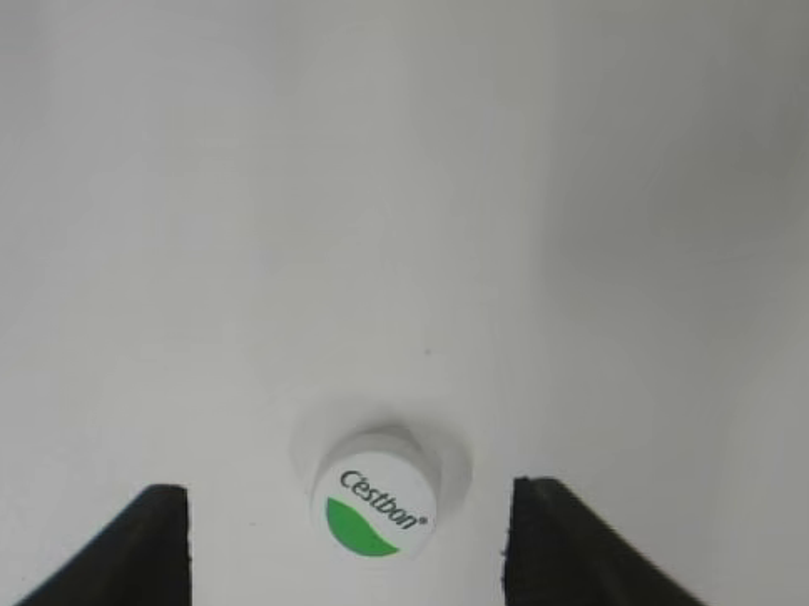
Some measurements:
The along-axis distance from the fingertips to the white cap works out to 7.0 centimetres.
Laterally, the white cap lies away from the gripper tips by 0.7 centimetres to the right.
